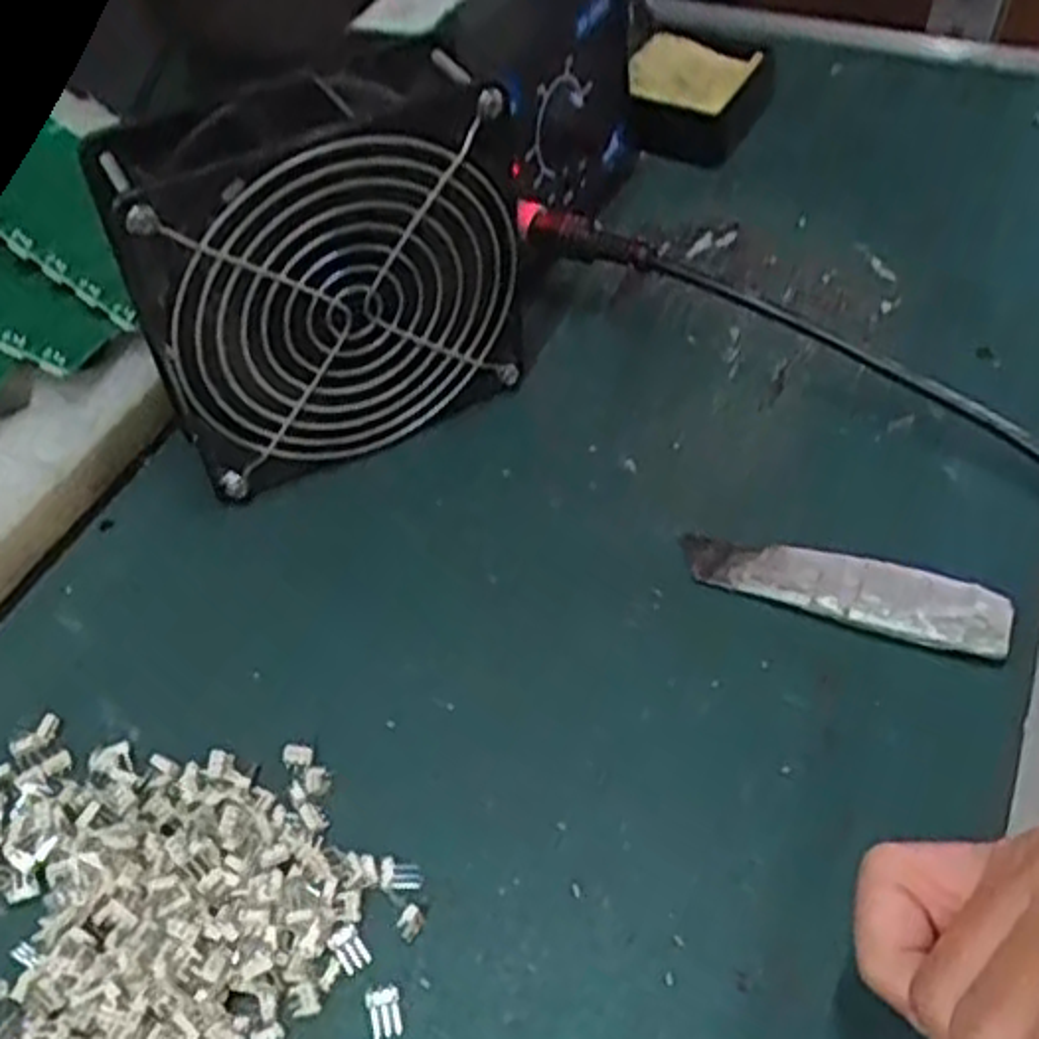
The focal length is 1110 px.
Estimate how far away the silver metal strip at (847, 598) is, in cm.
34.0
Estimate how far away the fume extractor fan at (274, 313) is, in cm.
35.7
